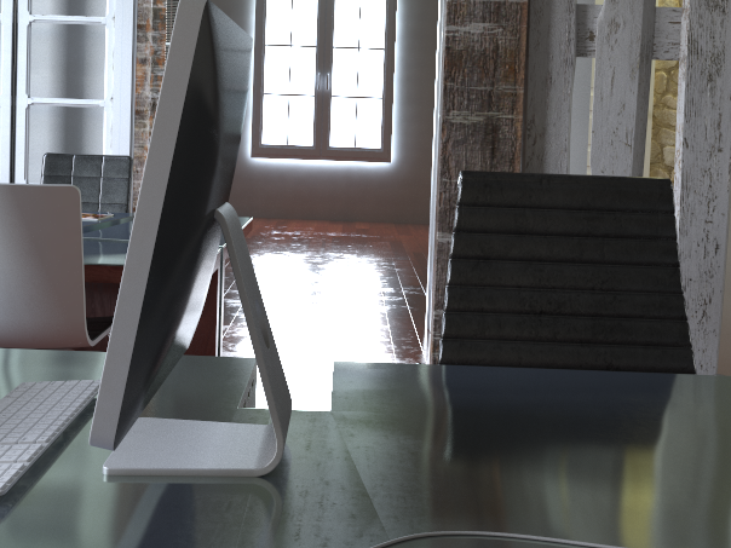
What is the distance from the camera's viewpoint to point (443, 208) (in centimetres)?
238

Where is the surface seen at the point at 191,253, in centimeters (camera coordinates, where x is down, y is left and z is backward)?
(-2, 17, -106)

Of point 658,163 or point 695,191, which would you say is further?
point 658,163

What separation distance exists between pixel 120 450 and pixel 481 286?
1037mm

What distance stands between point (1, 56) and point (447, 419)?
4732 millimetres

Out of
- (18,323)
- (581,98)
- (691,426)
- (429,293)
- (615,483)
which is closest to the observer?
(615,483)

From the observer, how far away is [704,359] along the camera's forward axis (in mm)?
2485

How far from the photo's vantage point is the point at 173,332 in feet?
3.51

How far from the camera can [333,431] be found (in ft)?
4.34

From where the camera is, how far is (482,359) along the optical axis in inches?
80.6

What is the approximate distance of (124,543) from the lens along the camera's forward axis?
0.95m

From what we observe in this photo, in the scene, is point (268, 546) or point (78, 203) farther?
point (78, 203)

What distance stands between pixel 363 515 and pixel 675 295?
1.22 metres

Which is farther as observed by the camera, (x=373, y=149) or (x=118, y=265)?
(x=373, y=149)

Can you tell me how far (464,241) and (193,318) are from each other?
3.10 ft

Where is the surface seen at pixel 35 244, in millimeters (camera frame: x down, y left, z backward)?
(-78, 884, -2853)

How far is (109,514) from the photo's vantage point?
102 cm

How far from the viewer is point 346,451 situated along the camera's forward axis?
1244mm

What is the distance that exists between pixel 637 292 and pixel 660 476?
3.03 ft

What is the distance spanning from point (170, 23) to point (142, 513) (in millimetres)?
4773

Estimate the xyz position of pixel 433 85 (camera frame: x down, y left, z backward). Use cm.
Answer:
(-213, -77, -1200)

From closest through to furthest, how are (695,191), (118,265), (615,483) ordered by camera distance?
(615,483) → (695,191) → (118,265)

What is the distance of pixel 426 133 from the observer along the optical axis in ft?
39.6
